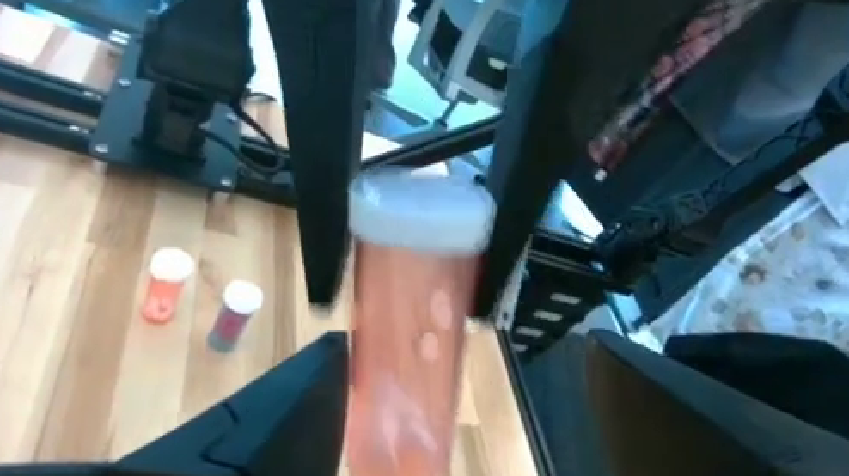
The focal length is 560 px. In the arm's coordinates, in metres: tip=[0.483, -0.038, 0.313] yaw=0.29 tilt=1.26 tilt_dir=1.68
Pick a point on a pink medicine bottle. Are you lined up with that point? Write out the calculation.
Pink medicine bottle: pixel (408, 358)
Going straight down, the gripper lands at: (467, 356)
Error right in the image ≈ -0.013 m
Error up in the image ≈ -0.006 m
Image right, in the arm's axes = (cos(yaw), sin(yaw)) = (cos(0.29), sin(0.29)) = (0.958, 0.286)
Image up, in the arm's axes = (-sin(yaw), cos(yaw)) = (-0.286, 0.958)
Move = error right · image right + error up · image up = -0.013 · (0.958, 0.286) + (-0.006) · (-0.286, 0.958) = (-0.011, -0.009) m
New position = tip + move = (0.483, -0.038) + (-0.011, -0.009) = (0.472, -0.047) m
Length of the move = √((-0.011)² + (-0.009)²) = 0.014 m
Lined up (within 0.02 m)? 0.014 < 0.02, so yes
